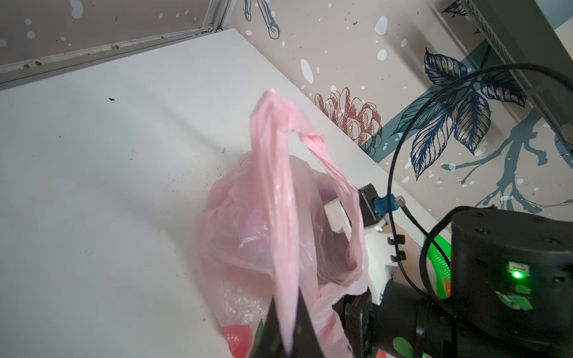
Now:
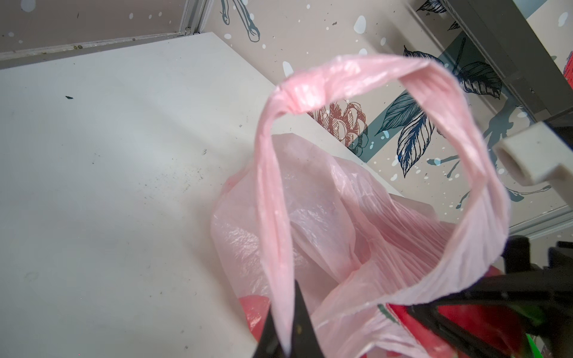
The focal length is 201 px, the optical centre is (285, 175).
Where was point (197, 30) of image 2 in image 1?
[220, 26]
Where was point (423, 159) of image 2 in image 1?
[437, 163]
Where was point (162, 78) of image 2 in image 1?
[188, 78]
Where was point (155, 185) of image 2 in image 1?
[181, 180]
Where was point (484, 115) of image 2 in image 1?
[506, 123]
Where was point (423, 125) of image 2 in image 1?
[440, 130]
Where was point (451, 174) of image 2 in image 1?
[466, 181]
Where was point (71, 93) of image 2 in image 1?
[111, 95]
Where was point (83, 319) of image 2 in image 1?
[127, 289]
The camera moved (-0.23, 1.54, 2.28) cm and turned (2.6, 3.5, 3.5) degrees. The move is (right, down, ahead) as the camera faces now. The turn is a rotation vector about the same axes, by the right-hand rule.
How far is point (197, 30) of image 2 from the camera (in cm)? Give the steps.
In image 1: (220, 26)
Lens distortion: small, but non-square pixels can throw off triangulation
Depth by eye ≈ 54.3 cm
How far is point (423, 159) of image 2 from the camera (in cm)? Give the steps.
In image 1: (437, 163)
Lens distortion: small
Corrected for the turn = (437, 163) rotated by (-2.6, -3.5, -3.5) degrees = (417, 164)
Disparity in x = 417 - 423 = -6 px, too small to triangulate
Depth by eye ≈ 65.8 cm
